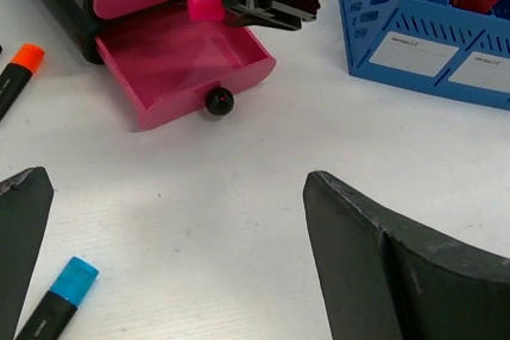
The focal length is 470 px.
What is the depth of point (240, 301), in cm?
39.3
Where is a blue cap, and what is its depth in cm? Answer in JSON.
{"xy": [77, 276], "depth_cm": 36.4}
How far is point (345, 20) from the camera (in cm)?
63.5
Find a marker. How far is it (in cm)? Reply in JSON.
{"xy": [64, 297], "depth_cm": 35.2}
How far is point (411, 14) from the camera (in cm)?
50.5
